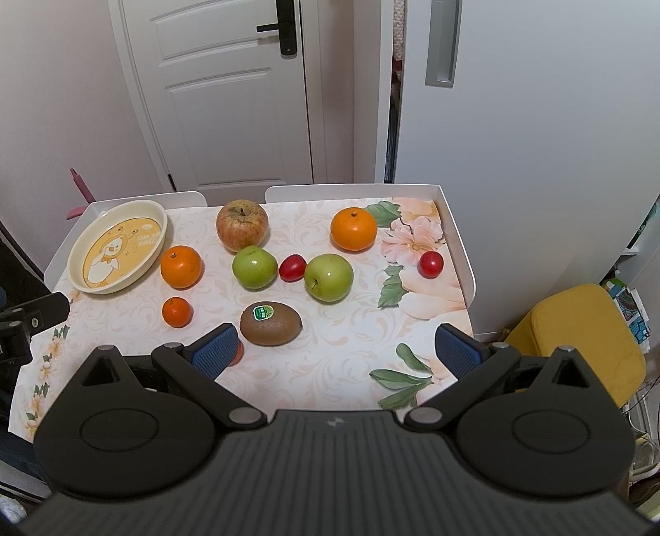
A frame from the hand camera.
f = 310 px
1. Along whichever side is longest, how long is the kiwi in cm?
6.6 cm
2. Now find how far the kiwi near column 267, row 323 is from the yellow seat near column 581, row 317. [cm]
85.8 cm
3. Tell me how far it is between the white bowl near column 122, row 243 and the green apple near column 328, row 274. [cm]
36.9 cm
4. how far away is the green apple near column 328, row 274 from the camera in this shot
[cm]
33.4 cm
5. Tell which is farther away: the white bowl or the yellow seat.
the yellow seat
